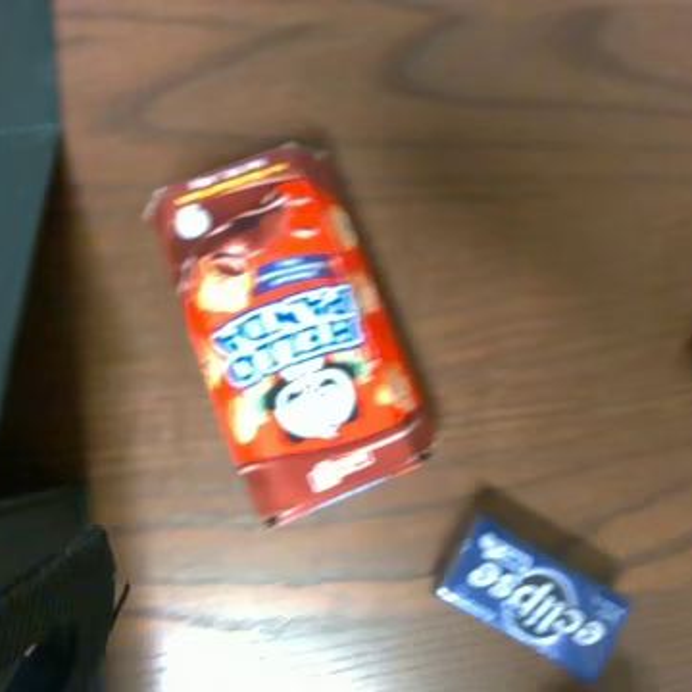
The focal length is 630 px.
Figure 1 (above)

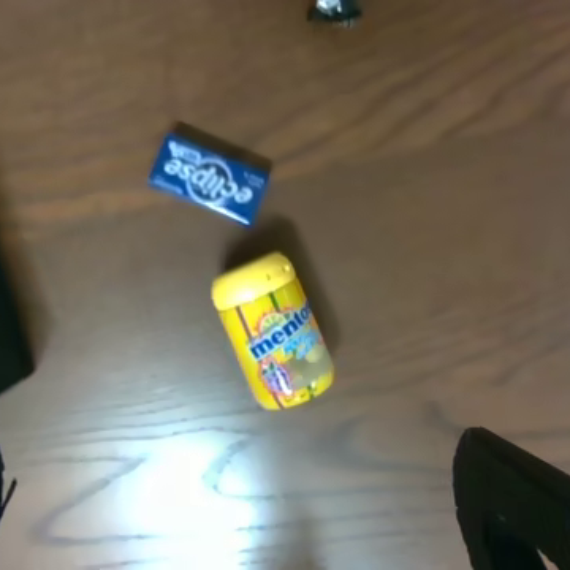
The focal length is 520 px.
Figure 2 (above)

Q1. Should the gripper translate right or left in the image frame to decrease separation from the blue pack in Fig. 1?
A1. Right

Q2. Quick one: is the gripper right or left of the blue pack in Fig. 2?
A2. Right

